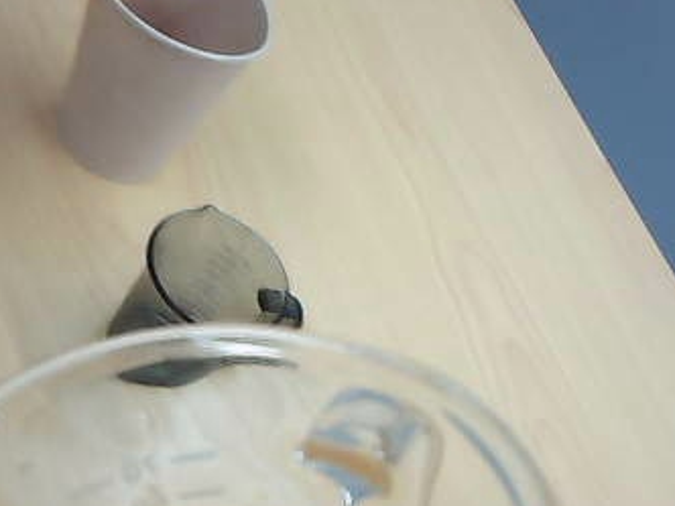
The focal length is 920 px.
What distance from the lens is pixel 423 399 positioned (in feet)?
1.501

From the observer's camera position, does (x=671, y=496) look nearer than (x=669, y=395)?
Yes

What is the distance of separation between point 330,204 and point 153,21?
13.3 centimetres

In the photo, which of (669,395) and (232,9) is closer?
(232,9)

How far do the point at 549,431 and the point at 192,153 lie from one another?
9.36 inches

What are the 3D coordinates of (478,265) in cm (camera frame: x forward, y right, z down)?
(54.1, 8.3, 0.7)

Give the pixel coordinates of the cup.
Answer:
(279, 439)

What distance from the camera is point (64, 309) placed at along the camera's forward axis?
14.90 inches

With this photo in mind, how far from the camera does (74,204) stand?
0.414 meters

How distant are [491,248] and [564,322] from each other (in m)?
0.062

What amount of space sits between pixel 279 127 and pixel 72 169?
13.4 centimetres

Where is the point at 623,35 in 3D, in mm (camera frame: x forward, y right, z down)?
(684, 205, -155)

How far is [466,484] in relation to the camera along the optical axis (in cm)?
43.9

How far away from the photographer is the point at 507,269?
0.553 metres

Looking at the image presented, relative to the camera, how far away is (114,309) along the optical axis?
1.285 ft

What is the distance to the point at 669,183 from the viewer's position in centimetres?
65.3

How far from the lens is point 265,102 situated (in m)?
0.525

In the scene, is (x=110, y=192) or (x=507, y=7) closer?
(x=110, y=192)
